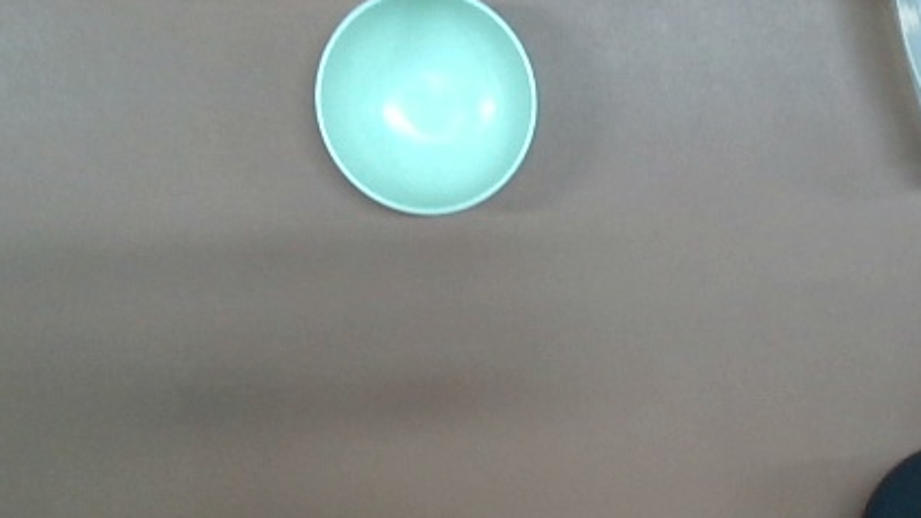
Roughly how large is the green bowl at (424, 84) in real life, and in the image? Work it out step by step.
Actual size ≈ 13.4 cm
Edges: (347, 21), (506, 180)
Size in the image = √((506 − 347)² + (180 − 21)²) = 225 px
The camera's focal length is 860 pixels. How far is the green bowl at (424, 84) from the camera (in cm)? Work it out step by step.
Distance = focal length × actual size / size in the image = 860 × 13.4 / 225 = 51.2 cm
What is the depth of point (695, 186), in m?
0.588
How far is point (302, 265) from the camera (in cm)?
60.1
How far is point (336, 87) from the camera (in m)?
0.527
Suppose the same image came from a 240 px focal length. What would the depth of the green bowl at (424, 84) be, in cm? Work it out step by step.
Distance = focal length × actual size / size in the image = 240 × 13.4 / 225 = 14.3 cm
